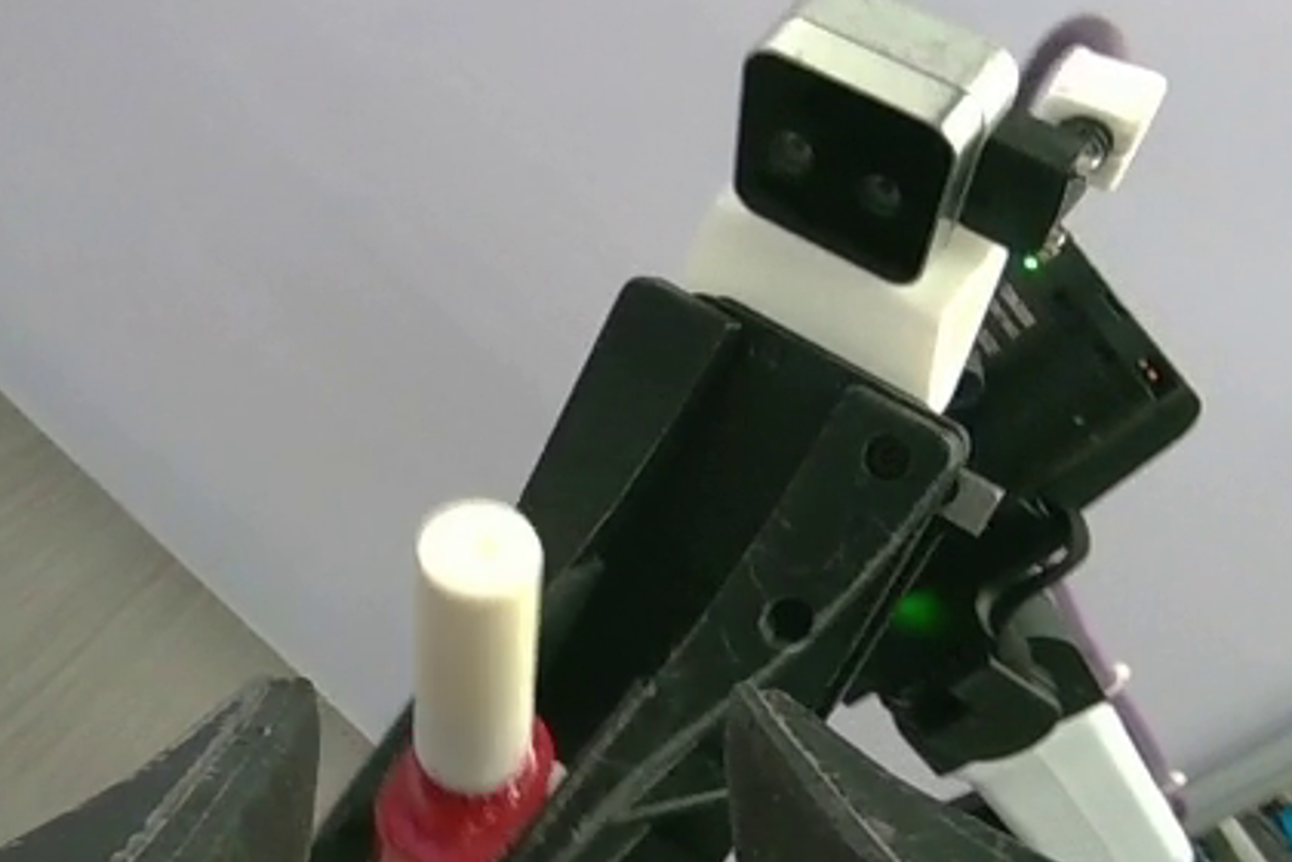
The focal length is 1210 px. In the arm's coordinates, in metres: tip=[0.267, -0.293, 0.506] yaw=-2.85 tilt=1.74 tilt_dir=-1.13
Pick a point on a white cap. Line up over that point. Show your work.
White cap: pixel (478, 555)
Going straight down, the gripper lands at: (504, 706)
Error right in the picture ~ -0.015 m
Error up in the picture ~ 0.006 m
Picture right, in the arm's axes = (cos(yaw), sin(yaw)) = (cos(-2.85), sin(-2.85)) = (-0.958, -0.287)
Picture up, in the arm's axes = (-sin(yaw), cos(yaw)) = (0.287, -0.958)
Move = error right * picture right + error up * picture up = -0.015 * (-0.958, -0.287) + 0.006 * (0.287, -0.958) = (0.016, -0.001) m
Goal = tip + move = (0.267, -0.293) + (0.016, -0.001) = (0.283, -0.294) m
Length of the move = sqrt(0.016**2 + (-0.001)**2) = 0.016 m
Lined up before moving (within 0.02 m)? 0.016 < 0.02, so yes
